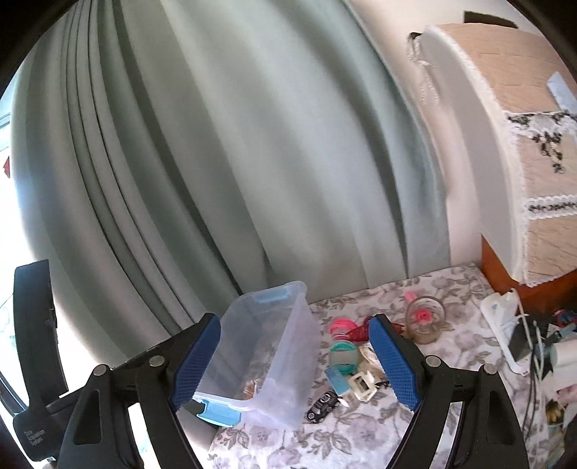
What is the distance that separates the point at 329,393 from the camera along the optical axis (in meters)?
0.345

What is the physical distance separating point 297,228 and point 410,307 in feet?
1.044

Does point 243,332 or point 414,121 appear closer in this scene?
point 414,121

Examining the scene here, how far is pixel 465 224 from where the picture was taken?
41.3 centimetres

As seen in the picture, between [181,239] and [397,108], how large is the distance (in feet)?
1.943

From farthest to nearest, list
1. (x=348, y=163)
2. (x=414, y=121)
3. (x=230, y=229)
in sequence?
(x=230, y=229) > (x=348, y=163) > (x=414, y=121)

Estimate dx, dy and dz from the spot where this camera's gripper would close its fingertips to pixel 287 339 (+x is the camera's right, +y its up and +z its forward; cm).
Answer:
(-0.9, -11.5, 24.0)

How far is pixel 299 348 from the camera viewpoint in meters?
0.410

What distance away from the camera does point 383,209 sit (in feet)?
1.427

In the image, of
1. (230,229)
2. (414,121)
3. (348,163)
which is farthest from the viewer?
(230,229)

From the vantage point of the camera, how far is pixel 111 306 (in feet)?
1.050

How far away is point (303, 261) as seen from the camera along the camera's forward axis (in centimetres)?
58.9

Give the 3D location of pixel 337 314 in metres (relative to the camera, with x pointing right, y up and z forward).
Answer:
(0.122, -0.164, 0.575)

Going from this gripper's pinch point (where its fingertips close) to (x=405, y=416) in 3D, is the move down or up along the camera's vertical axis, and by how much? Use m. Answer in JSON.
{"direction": "down", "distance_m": 0.224}

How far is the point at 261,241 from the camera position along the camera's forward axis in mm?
616

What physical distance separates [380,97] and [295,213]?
1.058ft

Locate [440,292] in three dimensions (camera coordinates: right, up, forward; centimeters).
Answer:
(35.5, -9.3, 43.9)

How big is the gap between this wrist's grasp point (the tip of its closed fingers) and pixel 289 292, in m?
0.391

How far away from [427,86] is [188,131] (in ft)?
1.922

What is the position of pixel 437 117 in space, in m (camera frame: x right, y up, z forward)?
(0.299, 0.281, 0.318)

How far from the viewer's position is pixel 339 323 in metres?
0.460

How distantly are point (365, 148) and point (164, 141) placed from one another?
0.537m

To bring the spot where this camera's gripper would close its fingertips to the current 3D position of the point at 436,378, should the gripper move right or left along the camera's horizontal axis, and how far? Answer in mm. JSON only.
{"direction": "right", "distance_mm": 52}

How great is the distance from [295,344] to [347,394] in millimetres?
142

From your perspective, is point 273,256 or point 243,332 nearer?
point 243,332

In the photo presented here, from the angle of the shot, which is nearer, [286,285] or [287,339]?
[287,339]

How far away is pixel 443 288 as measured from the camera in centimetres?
44.1
